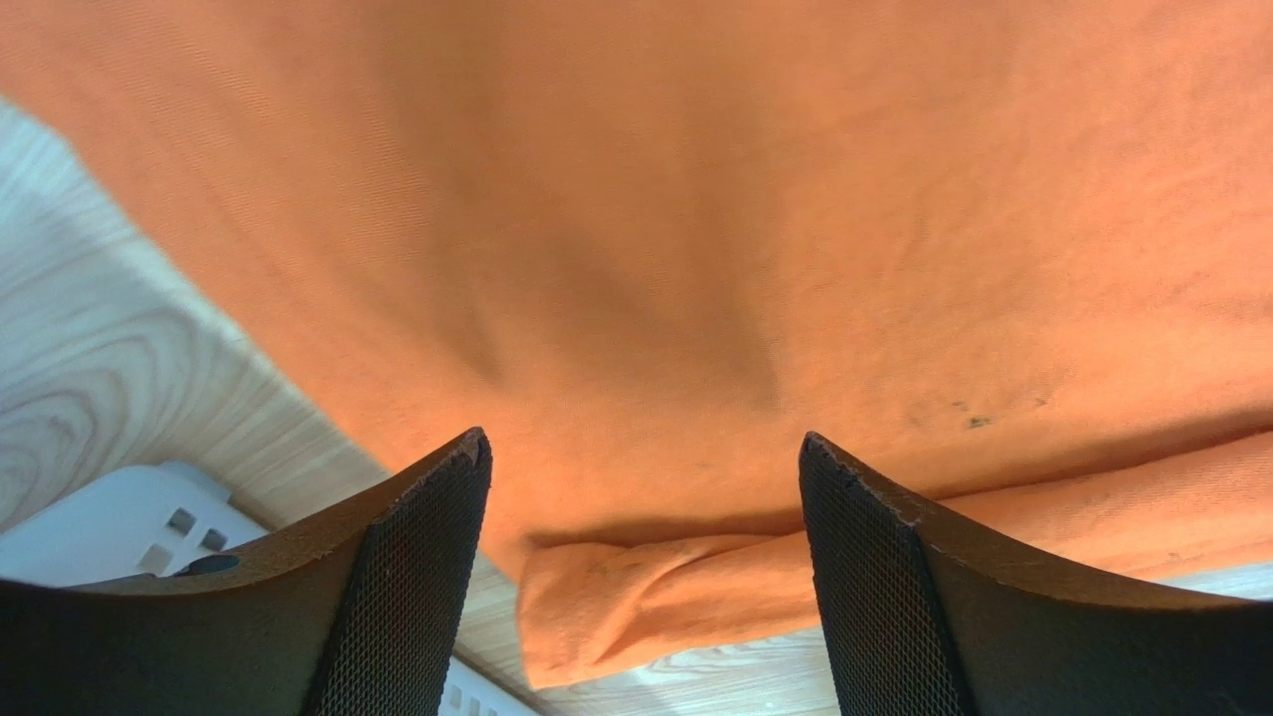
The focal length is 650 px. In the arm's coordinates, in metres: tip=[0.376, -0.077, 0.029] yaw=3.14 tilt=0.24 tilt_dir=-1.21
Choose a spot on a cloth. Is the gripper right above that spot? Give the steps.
Cloth: at (651, 232)
Spot straight below the gripper: (650, 389)
Error right in the image ≈ 0.000 m
Error up in the image ≈ 0.044 m
Image right, in the arm's axes = (cos(yaw), sin(yaw)) = (cos(3.14), sin(3.14)) = (-1.000, 0.002)
Image up, in the arm's axes = (-sin(yaw), cos(yaw)) = (-0.002, -1.000)
Move = error right × image right + error up × image up = 0.000 × (-1.000, 0.002) + 0.044 × (-0.002, -1.000) = (0.000, -0.044) m
Target = tip + move = (0.376, -0.077) + (0.000, -0.044) = (0.376, -0.121) m
Distance to move = √(0.000² + (-0.044)²) = 0.044 m
Lined up (within 0.02 m)? 0.044 ≥ 0.02, so no
